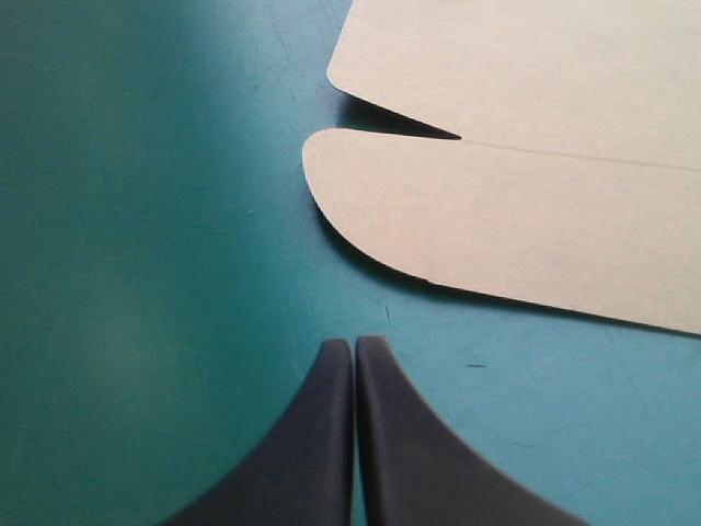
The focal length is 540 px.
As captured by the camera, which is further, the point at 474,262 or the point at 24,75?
the point at 24,75

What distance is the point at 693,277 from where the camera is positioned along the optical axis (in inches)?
11.16

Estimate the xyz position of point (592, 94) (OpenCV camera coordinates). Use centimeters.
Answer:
(16.3, -9.4, 36.3)

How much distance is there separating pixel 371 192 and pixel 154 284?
0.451 ft

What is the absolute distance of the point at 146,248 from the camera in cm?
32.3

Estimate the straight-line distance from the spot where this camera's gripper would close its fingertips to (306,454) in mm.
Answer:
46

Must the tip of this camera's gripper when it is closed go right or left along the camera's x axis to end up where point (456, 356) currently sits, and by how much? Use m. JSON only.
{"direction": "right", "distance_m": 0.053}

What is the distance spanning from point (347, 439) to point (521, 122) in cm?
30.8

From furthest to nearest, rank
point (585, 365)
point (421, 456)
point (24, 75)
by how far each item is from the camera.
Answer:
point (24, 75), point (585, 365), point (421, 456)

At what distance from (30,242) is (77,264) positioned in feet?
0.126

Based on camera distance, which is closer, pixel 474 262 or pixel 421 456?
pixel 421 456

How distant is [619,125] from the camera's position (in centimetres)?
34.7

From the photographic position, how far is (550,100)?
36.4 centimetres

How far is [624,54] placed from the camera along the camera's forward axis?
1.254 feet

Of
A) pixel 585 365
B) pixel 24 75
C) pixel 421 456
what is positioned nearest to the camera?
pixel 421 456

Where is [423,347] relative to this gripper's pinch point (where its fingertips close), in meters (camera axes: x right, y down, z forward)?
(0.038, 0.025, 0.155)

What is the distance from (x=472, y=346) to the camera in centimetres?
27.4

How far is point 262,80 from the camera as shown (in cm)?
39.9

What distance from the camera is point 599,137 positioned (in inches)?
13.49

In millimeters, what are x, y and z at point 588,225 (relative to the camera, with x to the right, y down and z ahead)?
(137, -6, 308)

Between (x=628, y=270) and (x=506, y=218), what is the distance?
0.068 metres

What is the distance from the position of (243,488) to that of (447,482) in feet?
0.081

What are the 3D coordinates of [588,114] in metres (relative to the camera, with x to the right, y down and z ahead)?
(0.157, -0.079, 0.354)

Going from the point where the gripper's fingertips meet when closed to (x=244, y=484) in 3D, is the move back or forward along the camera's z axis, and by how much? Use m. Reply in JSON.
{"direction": "back", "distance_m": 0.053}

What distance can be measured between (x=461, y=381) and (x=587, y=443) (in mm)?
59

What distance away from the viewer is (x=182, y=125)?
37.9cm
